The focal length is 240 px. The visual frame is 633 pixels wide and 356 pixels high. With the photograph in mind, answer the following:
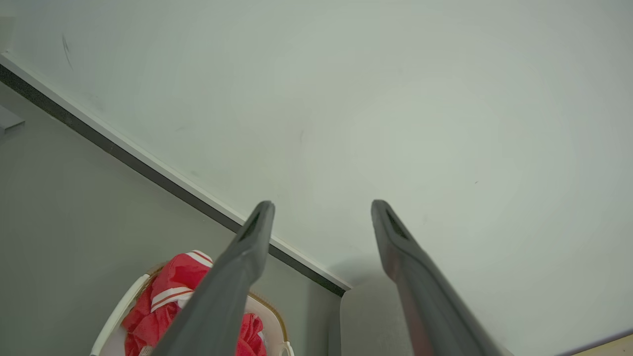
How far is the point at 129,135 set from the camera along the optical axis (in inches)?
21.97

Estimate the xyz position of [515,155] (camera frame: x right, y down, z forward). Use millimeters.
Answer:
(481, -79, 571)

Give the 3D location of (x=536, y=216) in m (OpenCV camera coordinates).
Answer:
(0.634, 0.080, 0.672)

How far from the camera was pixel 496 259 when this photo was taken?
781mm

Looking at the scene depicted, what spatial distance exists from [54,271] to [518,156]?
0.981 meters

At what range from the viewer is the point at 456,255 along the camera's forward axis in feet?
2.534

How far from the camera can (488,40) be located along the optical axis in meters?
0.438

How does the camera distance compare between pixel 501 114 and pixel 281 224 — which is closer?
pixel 501 114

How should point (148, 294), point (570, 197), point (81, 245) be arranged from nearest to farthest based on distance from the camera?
1. point (148, 294)
2. point (81, 245)
3. point (570, 197)

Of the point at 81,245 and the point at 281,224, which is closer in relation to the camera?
the point at 81,245

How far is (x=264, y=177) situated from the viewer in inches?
24.43

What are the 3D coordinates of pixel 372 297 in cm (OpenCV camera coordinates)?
(15.1, 29.5, 64.7)

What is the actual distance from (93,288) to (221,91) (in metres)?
0.443

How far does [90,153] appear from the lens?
21.52 inches

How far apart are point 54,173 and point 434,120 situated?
807 mm

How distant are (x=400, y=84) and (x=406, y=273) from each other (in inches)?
19.77

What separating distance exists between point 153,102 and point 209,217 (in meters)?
0.328

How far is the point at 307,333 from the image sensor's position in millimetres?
703

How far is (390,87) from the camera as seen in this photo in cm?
49.2

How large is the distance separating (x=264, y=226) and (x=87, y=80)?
0.662m

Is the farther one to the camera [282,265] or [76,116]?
[282,265]

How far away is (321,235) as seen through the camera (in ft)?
2.414

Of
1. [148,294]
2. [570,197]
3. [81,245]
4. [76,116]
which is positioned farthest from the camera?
[570,197]
